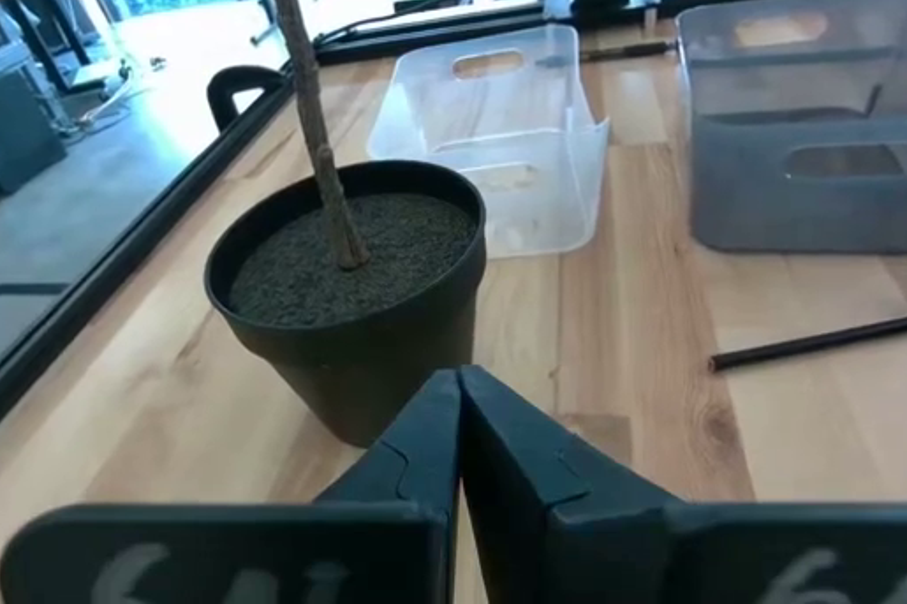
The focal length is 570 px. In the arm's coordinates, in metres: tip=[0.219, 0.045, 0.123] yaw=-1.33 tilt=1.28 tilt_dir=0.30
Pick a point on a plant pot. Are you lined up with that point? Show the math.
Plant pot: pixel (354, 365)
Where the gripper would land, going straight down: below the picture
Error right in the picture ≈ -0.042 m
Error up in the picture ≈ 0.081 m
Picture right, in the arm's axes = (cos(yaw), sin(yaw)) = (cos(-1.33), sin(-1.33)) = (0.238, -0.971)
Picture up, in the arm's axes = (-sin(yaw), cos(yaw)) = (0.971, 0.238)
Move = error right · picture right + error up · picture up = -0.042 · (0.238, -0.971) + 0.081 · (0.971, 0.238) = (0.069, 0.060) m
Target = tip + move = (0.219, 0.045) + (0.069, 0.060) = (0.288, 0.105) m
Length of the move = √(0.069² + 0.060²) = 0.091 m
Lined up (within 0.02 m)? 0.091 ≥ 0.02, so no
